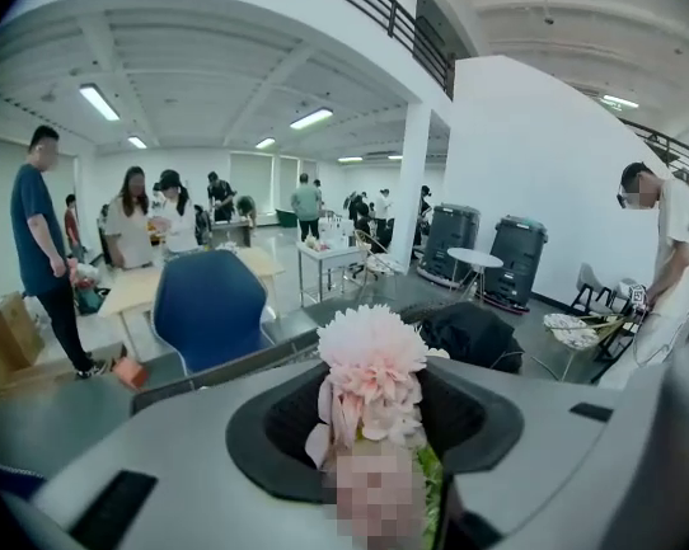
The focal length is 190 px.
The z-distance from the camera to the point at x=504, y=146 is 1852 millimeters.
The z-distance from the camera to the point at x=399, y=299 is 2144 millimeters.
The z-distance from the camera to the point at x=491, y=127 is 1878 millimeters.
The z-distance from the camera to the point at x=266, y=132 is 4068 millimeters.
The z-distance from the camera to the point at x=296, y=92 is 2117 millimeters.
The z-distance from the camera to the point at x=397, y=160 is 4667 millimeters.
